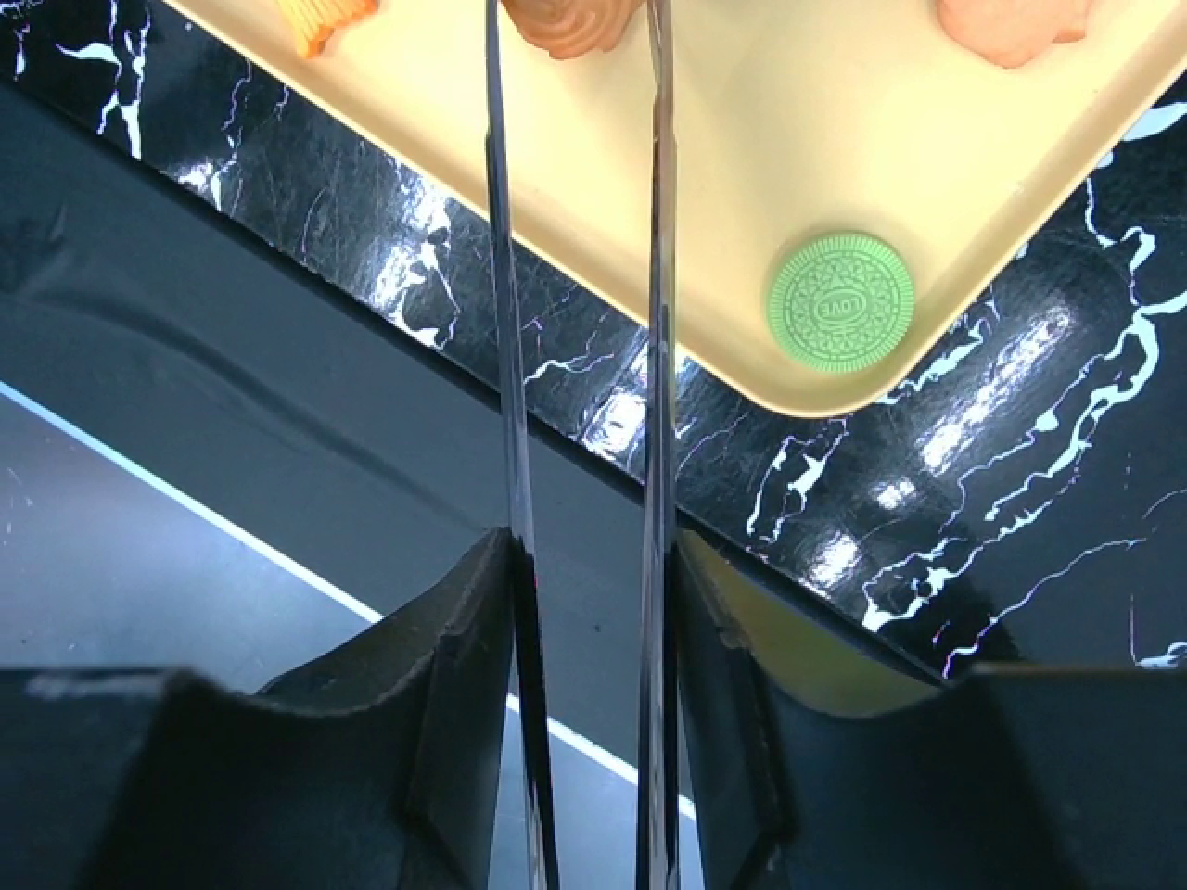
[INFO] the green disc distance from lens: 228 mm.
[INFO] the green disc physical width: 44 mm.
